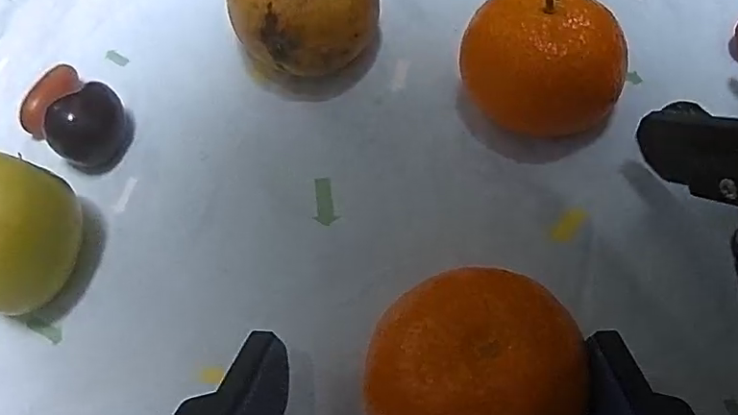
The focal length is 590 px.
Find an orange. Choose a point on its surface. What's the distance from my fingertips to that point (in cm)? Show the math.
Where the fingertips would meet: pixel (430, 343), depth ≈ 13.1 cm
Orange: pixel (474, 363), depth ≈ 9.6 cm
Forward = object depth - fingertip depth = 9.6 - 13.1 = -3.5 cm
Right of the fingertips ≈ 0.7 cm
Down from the fingertips ≈ -0.6 cm
Total distance = √(forward² + right² + down²) = √((-3.5)² + 0.7² + (-0.6)²) = 3.6 cm
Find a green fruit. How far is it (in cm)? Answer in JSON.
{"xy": [4, 220], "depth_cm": 12.4}
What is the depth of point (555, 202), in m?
0.157
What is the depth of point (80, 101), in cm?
16.6
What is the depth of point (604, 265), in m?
0.145
